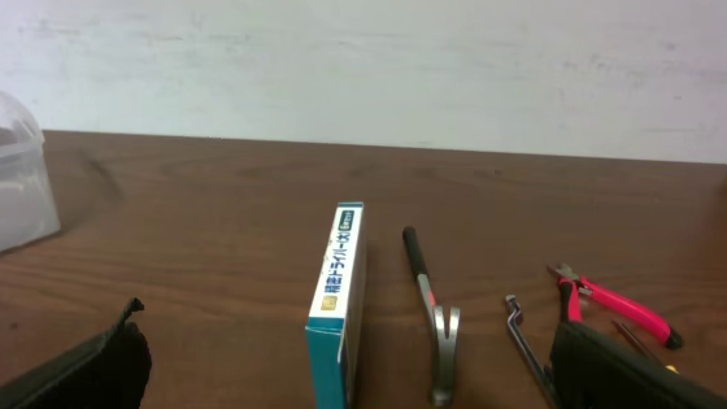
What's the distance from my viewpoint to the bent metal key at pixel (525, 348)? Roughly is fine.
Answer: about 12 inches
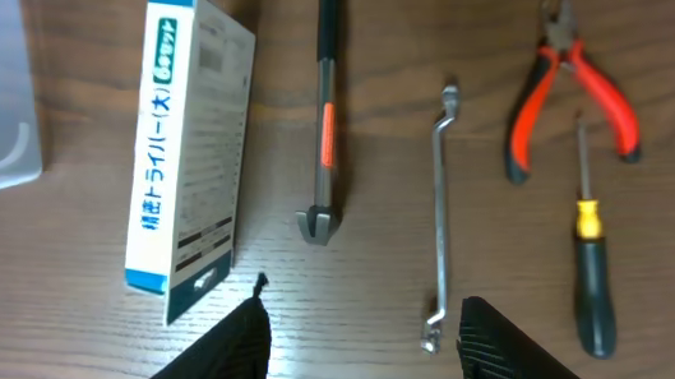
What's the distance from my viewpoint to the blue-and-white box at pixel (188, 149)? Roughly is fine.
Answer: about 7 inches
